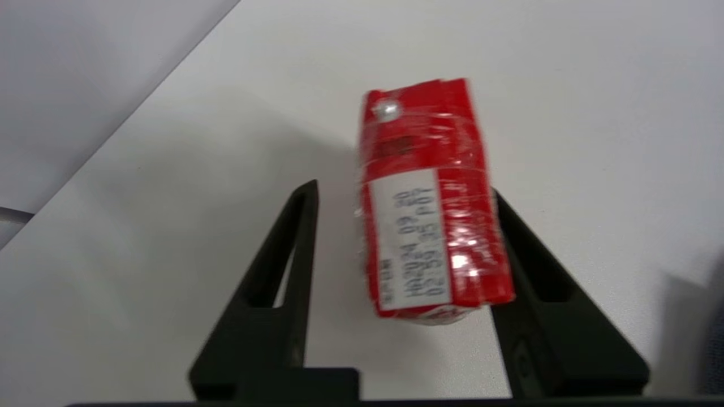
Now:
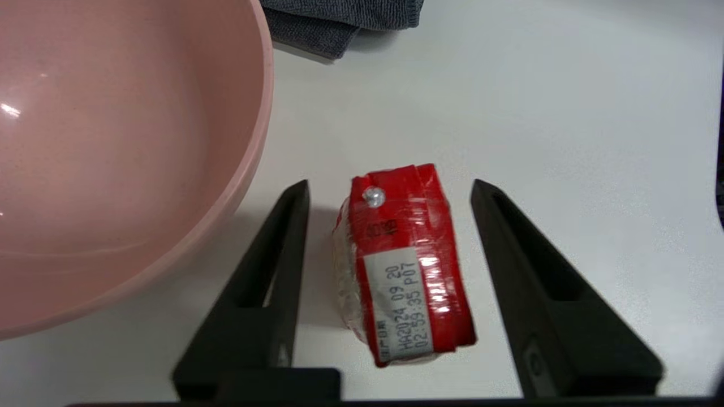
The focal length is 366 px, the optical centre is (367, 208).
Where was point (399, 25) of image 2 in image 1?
out of view
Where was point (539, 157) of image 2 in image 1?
out of view
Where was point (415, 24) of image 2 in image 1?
out of view
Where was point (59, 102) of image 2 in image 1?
out of view
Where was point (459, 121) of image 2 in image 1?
out of view
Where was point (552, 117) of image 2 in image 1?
out of view
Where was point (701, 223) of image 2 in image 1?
out of view
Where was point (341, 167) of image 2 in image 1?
out of view
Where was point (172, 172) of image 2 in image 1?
out of view
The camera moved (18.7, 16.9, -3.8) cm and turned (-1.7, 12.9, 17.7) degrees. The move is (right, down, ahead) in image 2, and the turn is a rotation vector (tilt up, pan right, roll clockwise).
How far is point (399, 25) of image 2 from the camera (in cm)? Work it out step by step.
Match in image 1: out of view, so can't triangulate
Depth ≈ 18.3 cm
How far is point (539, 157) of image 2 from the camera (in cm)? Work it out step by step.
Match in image 1: out of view, so can't triangulate
Depth ≈ 19.9 cm
